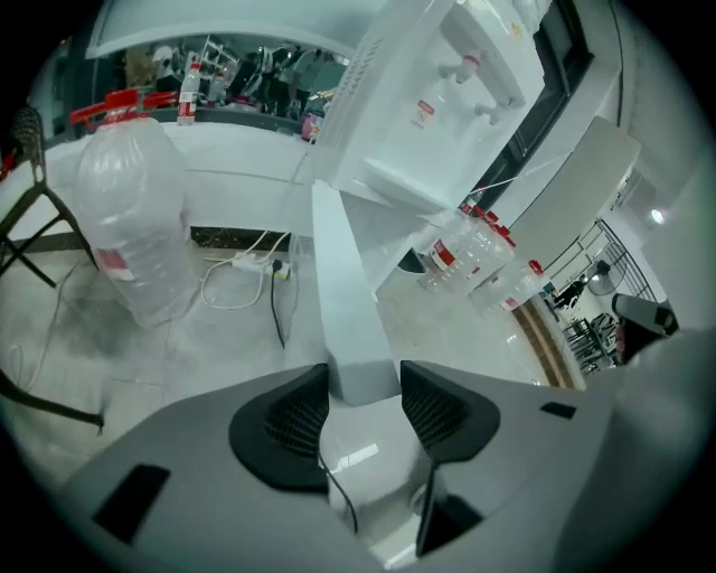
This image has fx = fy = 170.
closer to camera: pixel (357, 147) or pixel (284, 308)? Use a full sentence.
Comparing pixel (357, 147) with pixel (284, 308), the nearer to the camera is pixel (357, 147).
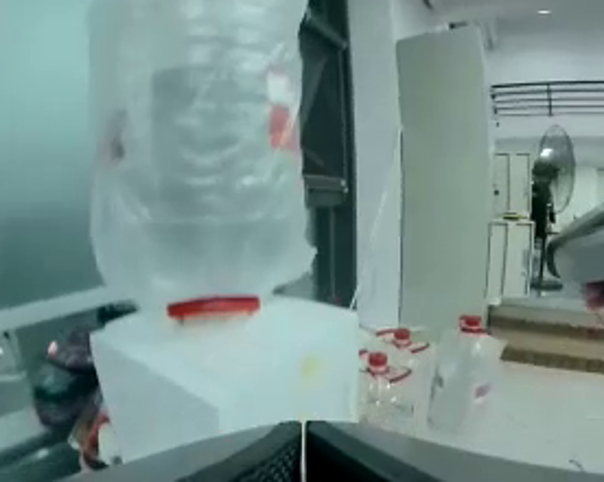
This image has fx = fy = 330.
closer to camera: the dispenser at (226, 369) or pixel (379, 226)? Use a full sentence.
Comparing the dispenser at (226, 369) with pixel (379, 226), the nearer to the camera is the dispenser at (226, 369).
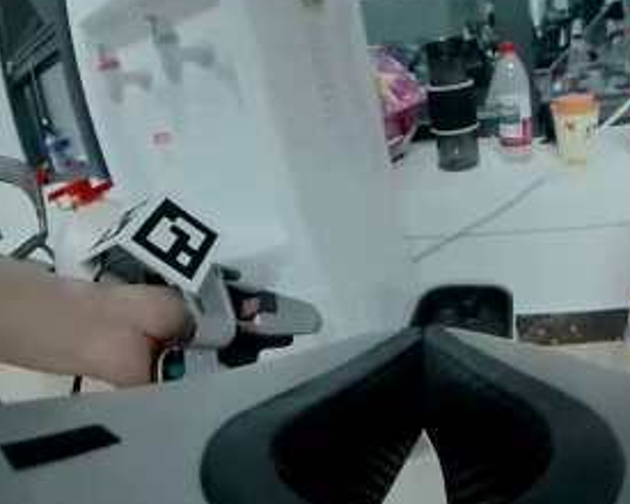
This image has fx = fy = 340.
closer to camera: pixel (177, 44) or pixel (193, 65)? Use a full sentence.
Comparing pixel (177, 44) with pixel (193, 65), the nearer to the camera is pixel (177, 44).
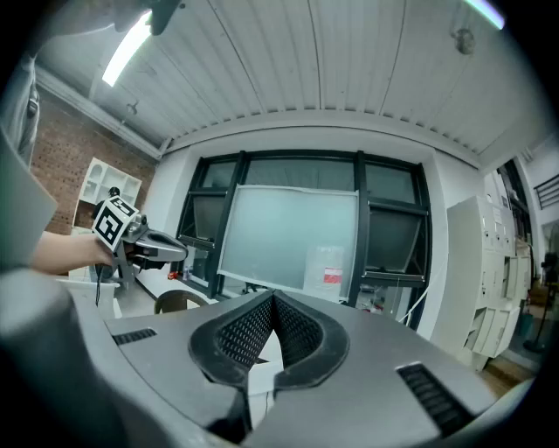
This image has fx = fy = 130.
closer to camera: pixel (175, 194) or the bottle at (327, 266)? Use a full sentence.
Comparing pixel (175, 194) with the bottle at (327, 266), the nearer to the camera is the bottle at (327, 266).
